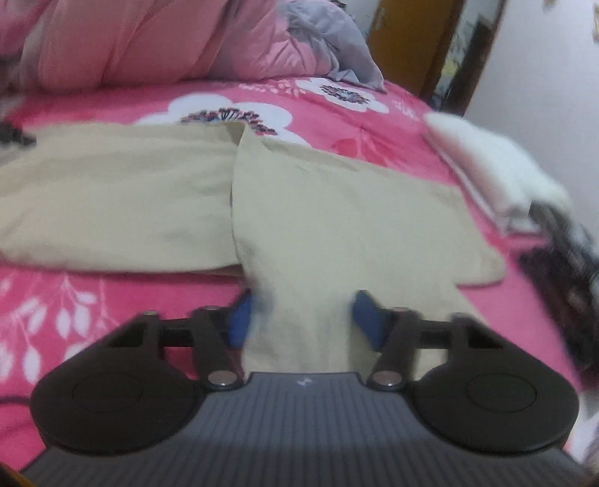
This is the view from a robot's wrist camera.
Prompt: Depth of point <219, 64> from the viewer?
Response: 17.7 in

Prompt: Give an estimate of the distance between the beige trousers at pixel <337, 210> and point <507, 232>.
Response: 10.2 in

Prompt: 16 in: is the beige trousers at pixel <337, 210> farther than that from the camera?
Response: No

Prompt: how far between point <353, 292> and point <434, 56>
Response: 107.7 in

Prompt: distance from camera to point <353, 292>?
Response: 6.8 in

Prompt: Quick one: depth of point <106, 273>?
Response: 5.5 in

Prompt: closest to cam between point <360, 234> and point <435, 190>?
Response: Point <360, 234>

